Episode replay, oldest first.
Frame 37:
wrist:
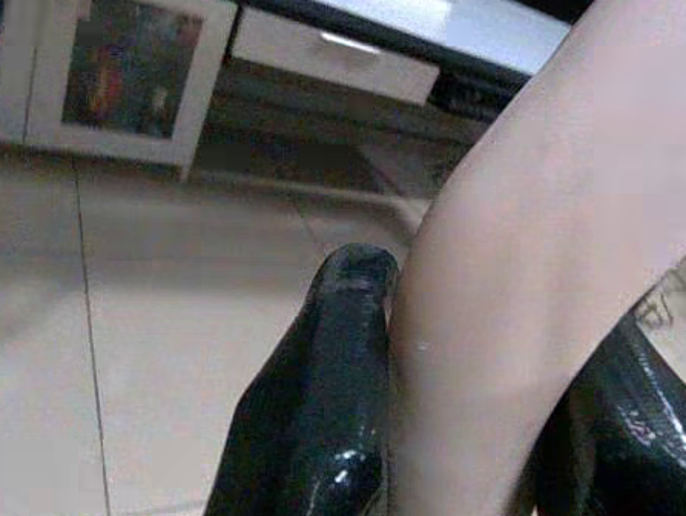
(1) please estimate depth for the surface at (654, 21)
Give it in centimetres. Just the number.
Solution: 5.3
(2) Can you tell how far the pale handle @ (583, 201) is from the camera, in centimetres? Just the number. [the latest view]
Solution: 5.7
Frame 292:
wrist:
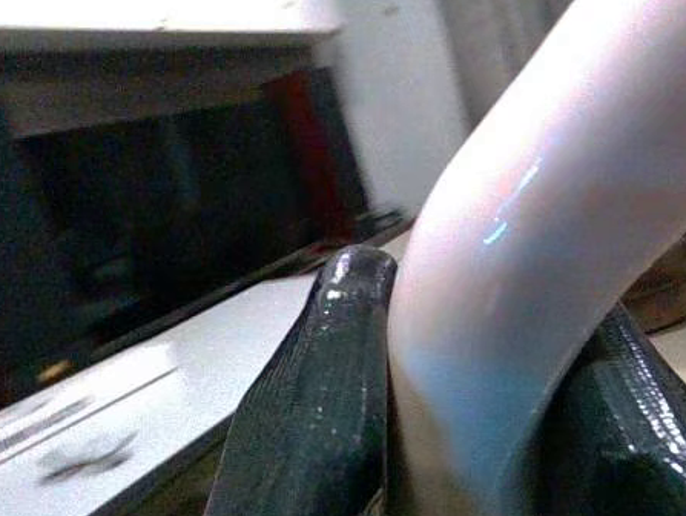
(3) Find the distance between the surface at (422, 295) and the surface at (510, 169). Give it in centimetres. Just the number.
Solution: 1.6
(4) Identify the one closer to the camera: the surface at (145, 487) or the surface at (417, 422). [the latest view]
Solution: surface at (417, 422)
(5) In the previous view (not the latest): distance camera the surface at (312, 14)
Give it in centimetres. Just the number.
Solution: 60.3
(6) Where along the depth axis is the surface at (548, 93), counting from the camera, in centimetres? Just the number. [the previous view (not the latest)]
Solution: 5.8
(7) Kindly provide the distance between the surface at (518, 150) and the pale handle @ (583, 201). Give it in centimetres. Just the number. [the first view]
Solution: 0.8
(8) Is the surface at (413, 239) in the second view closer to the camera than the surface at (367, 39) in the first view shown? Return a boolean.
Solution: True
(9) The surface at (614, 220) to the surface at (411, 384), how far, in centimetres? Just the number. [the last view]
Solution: 2.6
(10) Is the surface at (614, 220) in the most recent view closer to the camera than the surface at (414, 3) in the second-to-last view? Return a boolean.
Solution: True
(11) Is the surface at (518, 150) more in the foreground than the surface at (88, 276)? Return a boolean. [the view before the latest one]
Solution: True
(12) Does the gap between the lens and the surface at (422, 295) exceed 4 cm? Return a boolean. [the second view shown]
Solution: True
